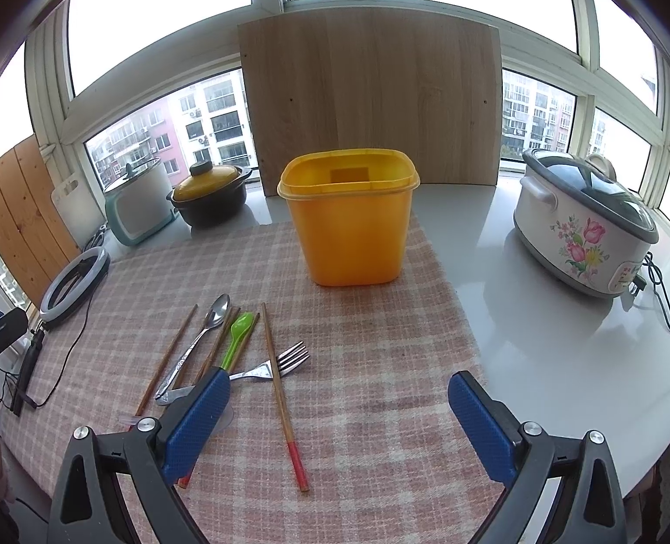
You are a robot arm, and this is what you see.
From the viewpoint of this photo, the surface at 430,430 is 19.6 cm away.
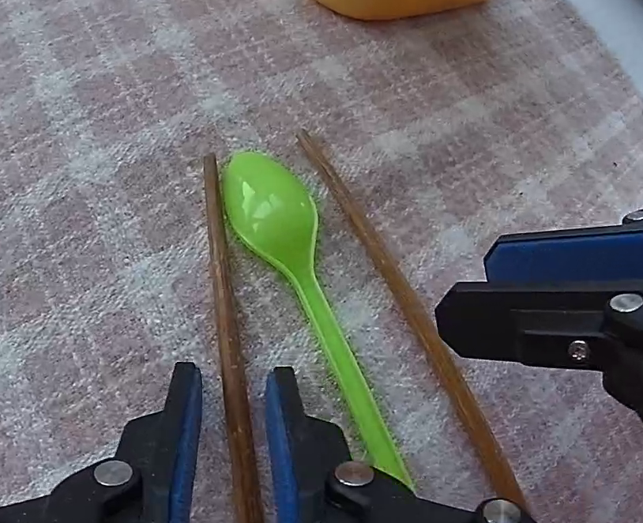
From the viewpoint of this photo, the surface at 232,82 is 15.9 cm away.
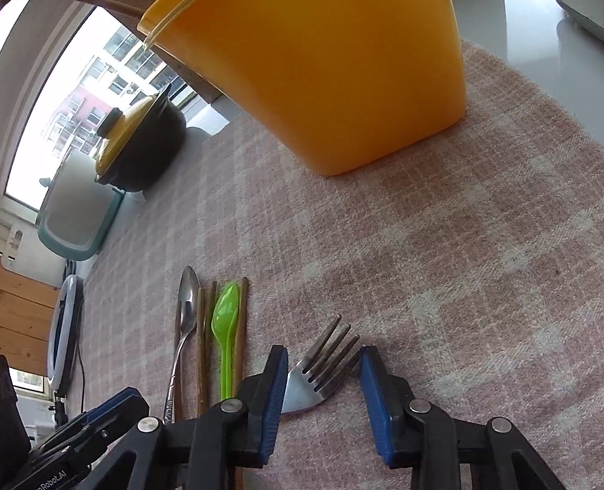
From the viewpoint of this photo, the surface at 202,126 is 35.4 cm away.
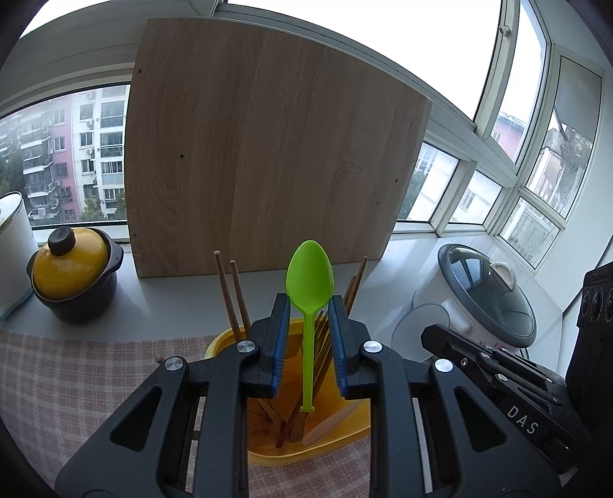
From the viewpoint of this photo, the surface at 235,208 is 35.7 cm away.
